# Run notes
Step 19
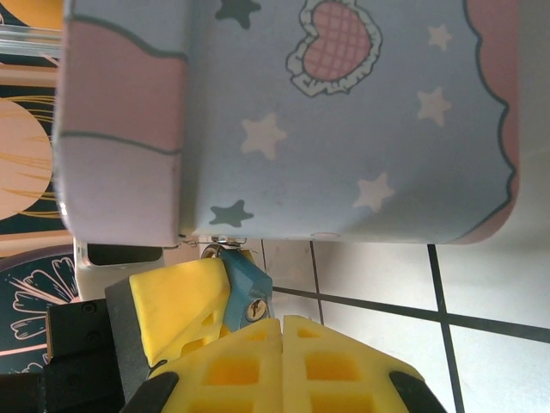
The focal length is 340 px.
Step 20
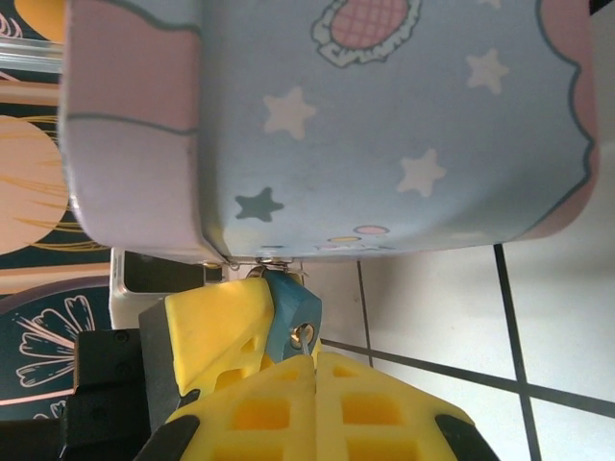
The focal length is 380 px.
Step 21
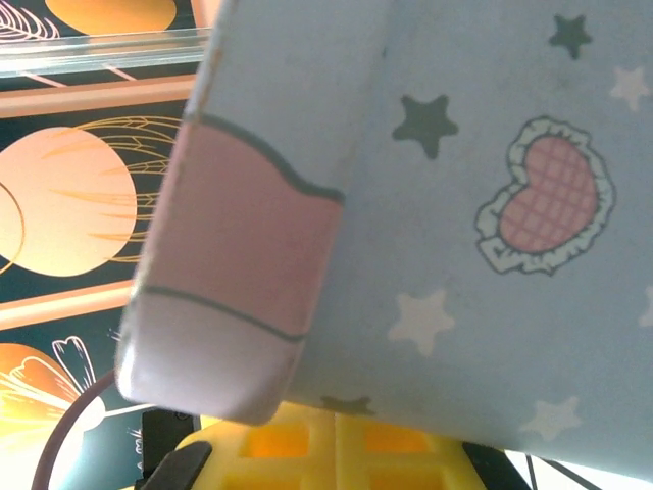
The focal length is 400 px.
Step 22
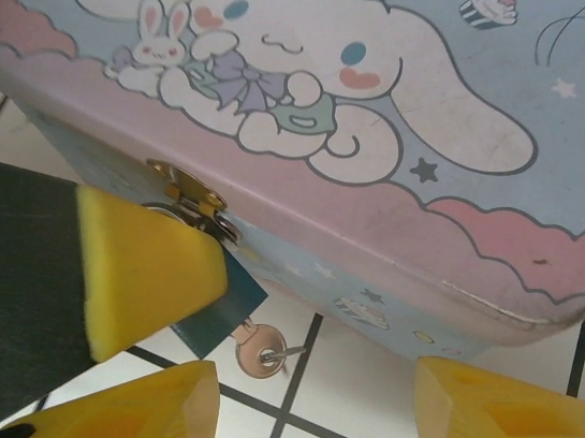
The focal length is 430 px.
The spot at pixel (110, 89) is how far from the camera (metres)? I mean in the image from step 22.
0.11 metres
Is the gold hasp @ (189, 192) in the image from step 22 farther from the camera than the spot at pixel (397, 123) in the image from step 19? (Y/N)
Y
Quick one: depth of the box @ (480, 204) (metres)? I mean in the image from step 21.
0.05 metres
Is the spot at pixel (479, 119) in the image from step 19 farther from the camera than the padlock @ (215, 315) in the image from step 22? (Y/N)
N
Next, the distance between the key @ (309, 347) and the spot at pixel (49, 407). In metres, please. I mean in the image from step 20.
0.74 metres
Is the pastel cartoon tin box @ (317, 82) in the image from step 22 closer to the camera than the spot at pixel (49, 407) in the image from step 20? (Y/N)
Y
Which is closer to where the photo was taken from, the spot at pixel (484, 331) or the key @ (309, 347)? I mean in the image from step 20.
the key @ (309, 347)
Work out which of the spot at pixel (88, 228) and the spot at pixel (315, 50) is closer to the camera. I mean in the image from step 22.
the spot at pixel (88, 228)
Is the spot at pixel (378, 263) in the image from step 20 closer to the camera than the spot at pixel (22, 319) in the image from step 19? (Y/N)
Y
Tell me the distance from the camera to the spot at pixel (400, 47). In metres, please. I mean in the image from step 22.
0.11 metres
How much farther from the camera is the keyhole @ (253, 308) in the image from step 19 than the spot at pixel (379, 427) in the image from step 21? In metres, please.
0.05 metres
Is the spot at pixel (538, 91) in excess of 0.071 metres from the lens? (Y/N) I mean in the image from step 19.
Y
